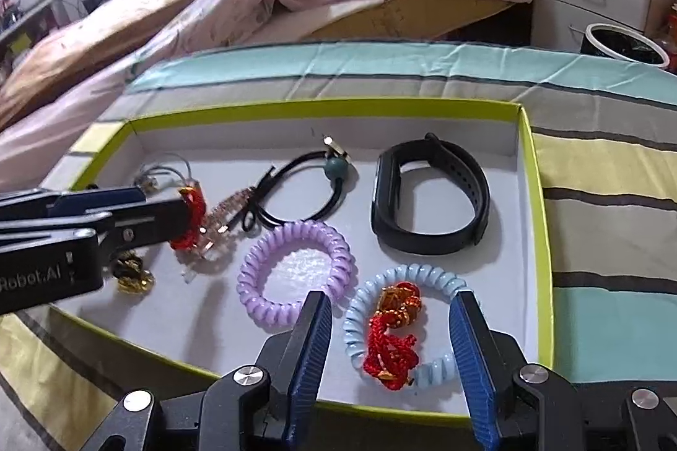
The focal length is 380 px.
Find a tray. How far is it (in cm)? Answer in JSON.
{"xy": [196, 323], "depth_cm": 15.6}
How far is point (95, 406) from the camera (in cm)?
12.8
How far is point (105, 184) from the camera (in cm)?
22.2
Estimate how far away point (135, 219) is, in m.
0.130
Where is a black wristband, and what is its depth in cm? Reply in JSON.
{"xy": [443, 156], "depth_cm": 18.9}
